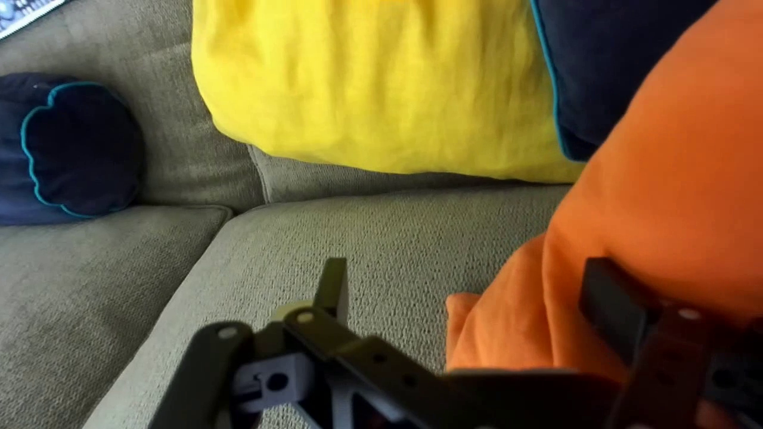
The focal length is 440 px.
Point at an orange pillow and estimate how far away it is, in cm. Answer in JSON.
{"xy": [660, 209], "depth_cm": 12.4}
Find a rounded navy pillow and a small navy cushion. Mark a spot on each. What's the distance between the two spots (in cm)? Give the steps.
Rounded navy pillow: pixel (70, 130), depth ≈ 48.1 cm
Small navy cushion: pixel (608, 37), depth ≈ 24.1 cm
Offset across the image ≈ 46.9 cm
Depth offset = 48.1 − 24.1 = 24.0 cm
Straight-line distance = √(offset across the image² + depth offset²) = √(46.9² + 24.0²) = 52.7 cm
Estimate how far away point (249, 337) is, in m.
0.107
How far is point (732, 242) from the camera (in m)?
0.108
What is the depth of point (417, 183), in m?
0.436
